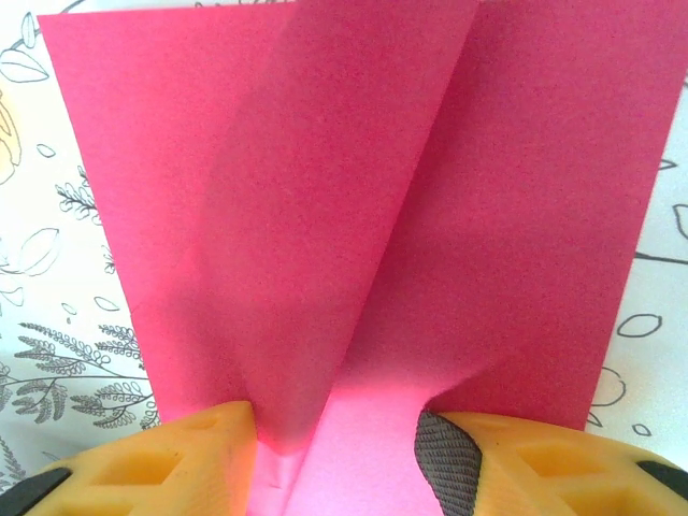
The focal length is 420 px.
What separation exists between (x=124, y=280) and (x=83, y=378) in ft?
0.15

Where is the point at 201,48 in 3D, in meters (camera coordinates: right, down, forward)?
(-0.024, -0.035, 0.069)

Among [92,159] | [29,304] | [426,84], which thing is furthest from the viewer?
[29,304]

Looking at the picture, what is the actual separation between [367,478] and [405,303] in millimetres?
50

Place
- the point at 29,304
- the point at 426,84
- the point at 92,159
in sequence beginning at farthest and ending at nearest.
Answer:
the point at 29,304
the point at 92,159
the point at 426,84

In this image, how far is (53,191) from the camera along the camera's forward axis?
0.09m

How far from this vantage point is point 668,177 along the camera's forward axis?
5.9 centimetres

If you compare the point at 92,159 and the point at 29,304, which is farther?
the point at 29,304

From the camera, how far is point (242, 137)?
7.2 cm

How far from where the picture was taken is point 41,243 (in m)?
0.10

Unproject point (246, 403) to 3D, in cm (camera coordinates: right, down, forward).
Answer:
(-2.1, 3.0, 8.7)

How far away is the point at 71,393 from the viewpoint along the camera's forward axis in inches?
4.74

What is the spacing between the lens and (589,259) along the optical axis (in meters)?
0.07

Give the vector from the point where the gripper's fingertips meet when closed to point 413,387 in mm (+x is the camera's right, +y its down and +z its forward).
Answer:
(12, -9, -9)

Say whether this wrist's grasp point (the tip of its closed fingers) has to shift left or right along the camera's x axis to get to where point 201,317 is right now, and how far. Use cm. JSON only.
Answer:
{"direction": "left", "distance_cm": 3.2}

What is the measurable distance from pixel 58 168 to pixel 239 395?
63mm

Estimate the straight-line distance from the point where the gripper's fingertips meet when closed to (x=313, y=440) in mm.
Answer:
12

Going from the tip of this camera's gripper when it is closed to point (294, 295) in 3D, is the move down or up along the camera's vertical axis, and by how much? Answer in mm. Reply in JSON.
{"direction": "up", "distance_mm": 29}

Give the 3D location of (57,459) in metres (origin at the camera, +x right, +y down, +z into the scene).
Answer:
(-0.096, 0.067, 0.137)

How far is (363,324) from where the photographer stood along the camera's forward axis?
0.265 feet

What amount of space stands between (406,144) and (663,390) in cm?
6.1

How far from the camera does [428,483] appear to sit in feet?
0.30

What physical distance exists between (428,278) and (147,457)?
0.184 ft

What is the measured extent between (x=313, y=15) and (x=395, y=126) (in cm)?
2.0

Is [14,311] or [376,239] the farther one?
[14,311]

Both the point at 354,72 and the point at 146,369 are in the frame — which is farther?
the point at 146,369

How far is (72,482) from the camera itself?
0.06 meters
